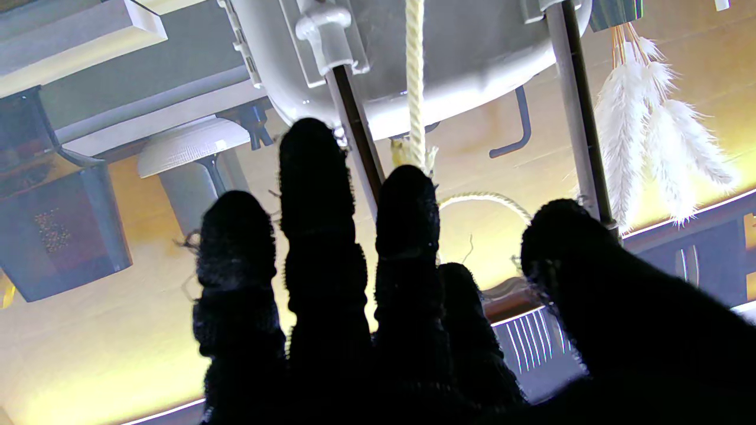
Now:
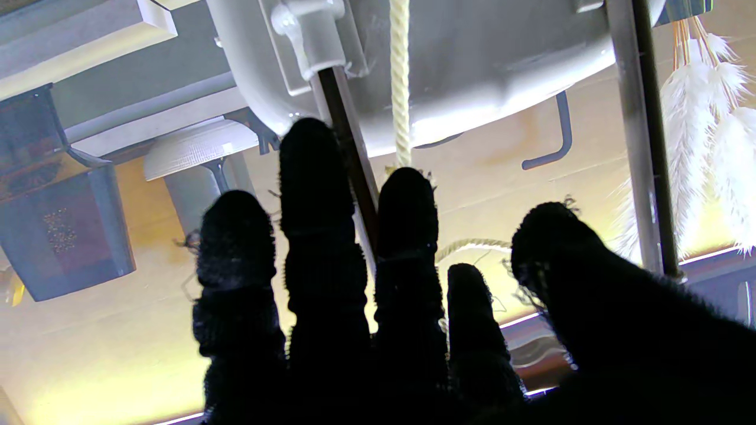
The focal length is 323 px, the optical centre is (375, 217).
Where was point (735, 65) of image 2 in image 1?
[663, 64]
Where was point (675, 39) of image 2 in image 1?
[613, 42]
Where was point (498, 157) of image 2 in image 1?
[469, 147]
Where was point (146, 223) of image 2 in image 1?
[141, 219]
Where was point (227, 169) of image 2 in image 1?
[220, 165]
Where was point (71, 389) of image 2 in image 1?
[68, 386]
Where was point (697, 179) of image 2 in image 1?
[637, 162]
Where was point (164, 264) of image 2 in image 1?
[161, 257]
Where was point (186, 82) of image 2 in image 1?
[178, 83]
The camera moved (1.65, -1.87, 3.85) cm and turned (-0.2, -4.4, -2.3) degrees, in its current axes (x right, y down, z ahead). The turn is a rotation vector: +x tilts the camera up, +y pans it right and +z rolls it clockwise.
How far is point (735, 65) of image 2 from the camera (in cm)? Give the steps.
In image 1: (663, 64)
Lens distortion: too large to triangulate
Depth by eye ≈ 36.1 cm
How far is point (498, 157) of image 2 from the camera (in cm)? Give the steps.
In image 1: (469, 147)
Lens distortion: small
Without the rotation = (469, 147) rotated by (0.2, 4.4, 2.3) degrees = (500, 148)
Disparity in y = 148 − 157 = -9 px, too small to triangulate
Depth by eye ≈ 39.0 cm
